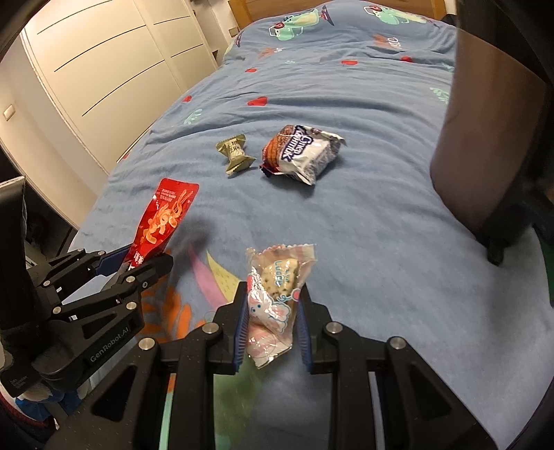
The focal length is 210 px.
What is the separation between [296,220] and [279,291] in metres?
0.087

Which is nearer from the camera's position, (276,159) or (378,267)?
(378,267)

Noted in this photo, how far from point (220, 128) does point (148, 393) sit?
0.357 meters

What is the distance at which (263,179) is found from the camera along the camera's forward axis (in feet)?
0.720

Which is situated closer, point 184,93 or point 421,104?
point 421,104

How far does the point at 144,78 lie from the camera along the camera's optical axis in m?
0.749

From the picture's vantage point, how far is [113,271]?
5.85 inches

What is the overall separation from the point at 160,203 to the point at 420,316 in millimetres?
230

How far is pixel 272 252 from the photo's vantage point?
0.114 meters

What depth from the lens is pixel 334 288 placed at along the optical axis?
14.0 centimetres

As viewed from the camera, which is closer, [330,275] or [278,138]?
[330,275]

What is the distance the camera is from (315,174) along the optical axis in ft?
0.632

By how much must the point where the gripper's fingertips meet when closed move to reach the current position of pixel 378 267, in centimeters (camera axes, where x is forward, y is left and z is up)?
(0.8, -7.6, 1.1)

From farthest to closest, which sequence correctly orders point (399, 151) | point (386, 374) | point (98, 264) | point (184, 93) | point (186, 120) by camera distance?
point (184, 93) → point (186, 120) → point (399, 151) → point (98, 264) → point (386, 374)

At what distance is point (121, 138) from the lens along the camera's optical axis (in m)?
0.749

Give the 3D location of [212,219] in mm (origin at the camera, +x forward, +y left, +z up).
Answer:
(210, 59, 13)

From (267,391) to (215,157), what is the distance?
0.273 metres

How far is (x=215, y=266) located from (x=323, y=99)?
10.99 inches

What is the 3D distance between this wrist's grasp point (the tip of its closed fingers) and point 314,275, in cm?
3.7

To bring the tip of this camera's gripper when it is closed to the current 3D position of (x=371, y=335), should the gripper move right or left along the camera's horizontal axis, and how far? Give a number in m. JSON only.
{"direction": "right", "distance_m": 0.063}

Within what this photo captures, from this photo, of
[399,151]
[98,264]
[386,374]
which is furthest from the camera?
[399,151]

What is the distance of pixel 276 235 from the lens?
17.7 centimetres

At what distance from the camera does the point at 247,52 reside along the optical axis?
2.579 feet

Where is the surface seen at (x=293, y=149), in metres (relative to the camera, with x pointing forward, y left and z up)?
(0.189, -0.021, 0.078)

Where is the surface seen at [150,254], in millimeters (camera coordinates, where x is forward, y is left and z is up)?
(157, 100, -19)

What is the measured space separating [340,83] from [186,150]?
29.4cm

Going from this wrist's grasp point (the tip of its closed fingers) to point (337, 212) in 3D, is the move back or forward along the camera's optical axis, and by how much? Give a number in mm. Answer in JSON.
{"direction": "forward", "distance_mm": 42}
